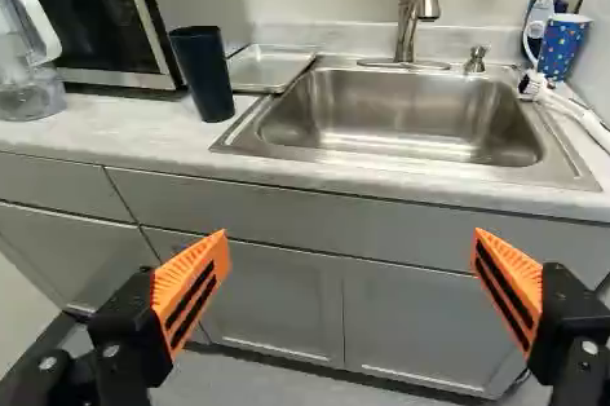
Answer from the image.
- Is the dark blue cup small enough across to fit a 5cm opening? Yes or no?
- No.
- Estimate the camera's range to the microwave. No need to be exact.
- About 58cm.
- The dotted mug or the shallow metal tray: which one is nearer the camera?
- The dotted mug.
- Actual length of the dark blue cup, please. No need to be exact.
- About 18cm.
